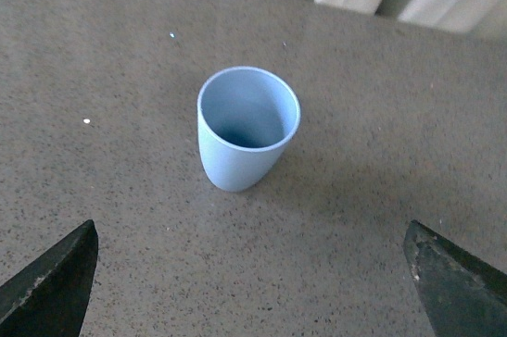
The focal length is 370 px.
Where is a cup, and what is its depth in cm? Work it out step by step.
Location: (247, 108)
Opposite edges: (248, 67), (248, 186)
Apparent span = 186 − 67 = 119 px
Physical span ≈ 10.2 cm
Depth = focal length × physical span ÷ apparent span = 370 × 10.2 ÷ 119 = 31.7 cm
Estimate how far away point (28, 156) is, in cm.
35.6
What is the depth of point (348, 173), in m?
0.372
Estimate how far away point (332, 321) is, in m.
0.298
